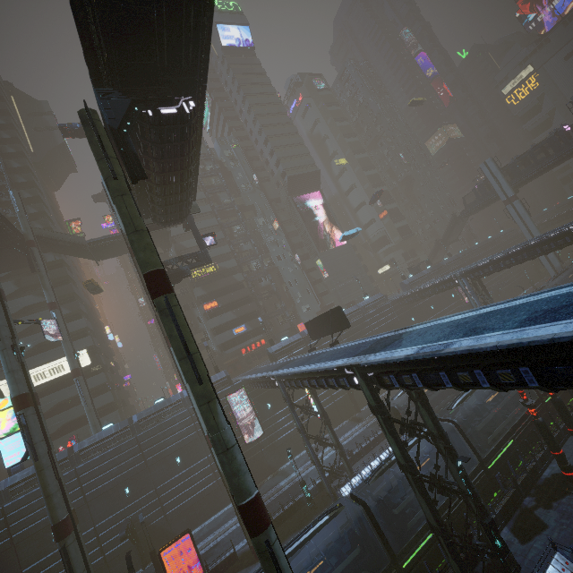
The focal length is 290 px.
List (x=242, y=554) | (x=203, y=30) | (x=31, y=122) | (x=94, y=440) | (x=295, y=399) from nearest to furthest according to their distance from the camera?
(x=203, y=30) → (x=242, y=554) → (x=94, y=440) → (x=295, y=399) → (x=31, y=122)

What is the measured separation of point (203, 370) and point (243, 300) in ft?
137

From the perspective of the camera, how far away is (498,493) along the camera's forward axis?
19.2 m

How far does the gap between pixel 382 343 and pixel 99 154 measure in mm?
15774

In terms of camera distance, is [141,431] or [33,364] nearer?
[141,431]

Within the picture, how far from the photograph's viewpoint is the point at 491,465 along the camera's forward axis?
18562mm

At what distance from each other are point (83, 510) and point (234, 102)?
80.6 metres

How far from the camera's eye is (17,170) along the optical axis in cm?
4853

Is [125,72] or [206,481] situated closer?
[125,72]

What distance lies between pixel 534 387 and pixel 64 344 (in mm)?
43800

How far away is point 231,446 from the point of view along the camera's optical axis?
10.2 m

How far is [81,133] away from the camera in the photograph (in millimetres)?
36094

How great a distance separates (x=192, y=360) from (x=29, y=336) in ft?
151

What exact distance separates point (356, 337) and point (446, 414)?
2028 centimetres

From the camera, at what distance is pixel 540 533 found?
14.7m

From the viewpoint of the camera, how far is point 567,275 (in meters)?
44.0

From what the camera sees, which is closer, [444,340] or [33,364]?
[444,340]

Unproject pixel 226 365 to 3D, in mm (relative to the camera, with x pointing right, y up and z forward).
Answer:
(-10469, -13932, 50375)

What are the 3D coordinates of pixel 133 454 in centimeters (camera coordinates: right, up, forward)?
(-1697, -1866, 3184)

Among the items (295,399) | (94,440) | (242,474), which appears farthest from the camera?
(295,399)

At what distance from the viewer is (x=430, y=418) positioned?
15125 millimetres

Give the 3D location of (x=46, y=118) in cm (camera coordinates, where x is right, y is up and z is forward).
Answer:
(-4714, 3292, 5619)

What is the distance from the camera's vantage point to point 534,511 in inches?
627
